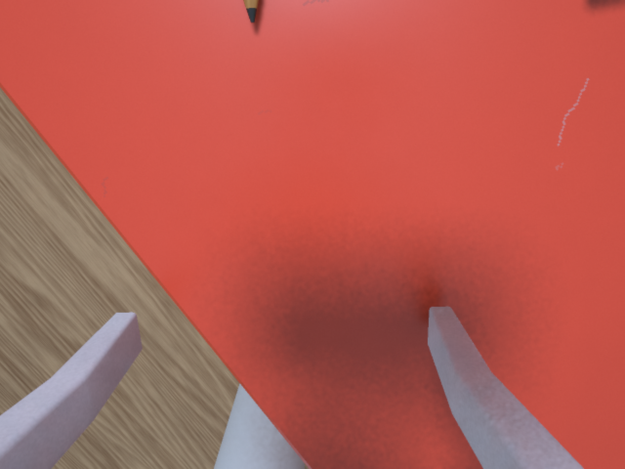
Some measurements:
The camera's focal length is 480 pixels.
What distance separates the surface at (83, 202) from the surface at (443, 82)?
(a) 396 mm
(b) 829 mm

b

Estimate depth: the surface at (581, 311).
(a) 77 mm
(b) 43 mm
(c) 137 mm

c

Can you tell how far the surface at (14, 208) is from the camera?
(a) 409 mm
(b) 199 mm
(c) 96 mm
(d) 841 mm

d

